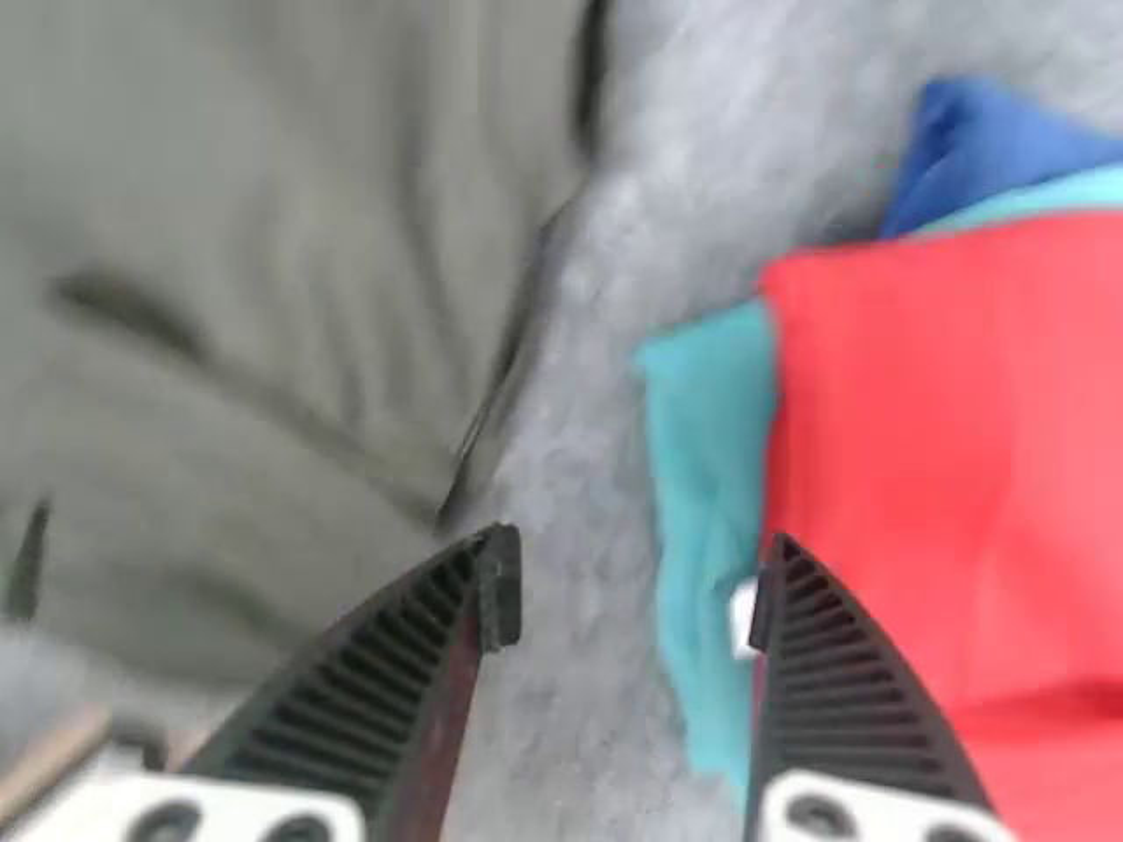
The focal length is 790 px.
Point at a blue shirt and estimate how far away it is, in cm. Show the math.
Location: (985, 149)
Opposite edges: (967, 78), (1004, 194)
Apparent span = sqrt((1004 - 967)^2 + (194 - 78)^2) = 122 px
Physical span: about 2.8 cm
Distance = focal length * physical span / apparent span = 790 * 2.8 / 122 = 18.1 cm
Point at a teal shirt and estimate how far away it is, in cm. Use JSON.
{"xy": [704, 456], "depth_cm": 20.2}
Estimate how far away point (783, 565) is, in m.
0.116
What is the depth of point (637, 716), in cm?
23.8
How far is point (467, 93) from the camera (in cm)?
19.3
